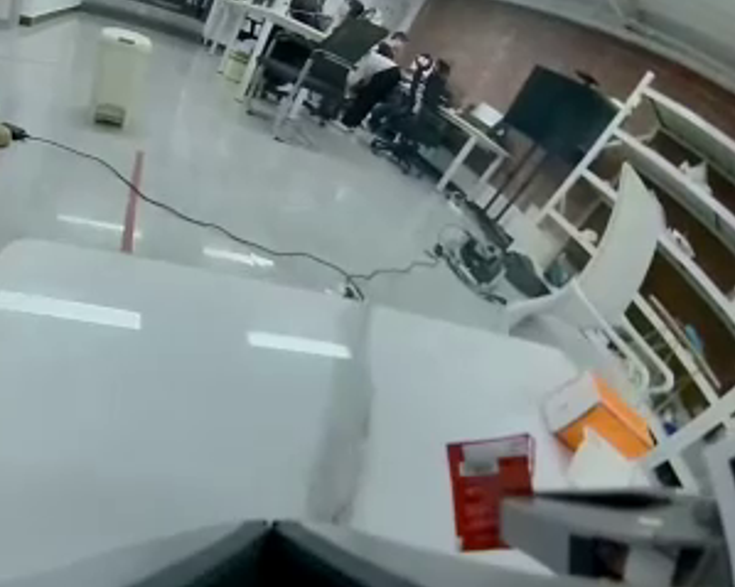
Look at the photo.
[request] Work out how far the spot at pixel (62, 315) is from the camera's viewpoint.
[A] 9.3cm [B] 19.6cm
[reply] [B] 19.6cm
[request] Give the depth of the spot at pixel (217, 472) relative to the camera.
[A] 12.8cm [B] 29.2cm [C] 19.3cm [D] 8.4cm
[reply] [C] 19.3cm
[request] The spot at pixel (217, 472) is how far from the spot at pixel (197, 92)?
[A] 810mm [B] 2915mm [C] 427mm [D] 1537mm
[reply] [B] 2915mm
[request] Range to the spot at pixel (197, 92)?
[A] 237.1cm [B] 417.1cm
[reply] [A] 237.1cm
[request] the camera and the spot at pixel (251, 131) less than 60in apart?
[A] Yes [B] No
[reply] [B] No
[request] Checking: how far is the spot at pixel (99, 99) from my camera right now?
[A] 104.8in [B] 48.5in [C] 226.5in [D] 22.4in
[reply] [B] 48.5in
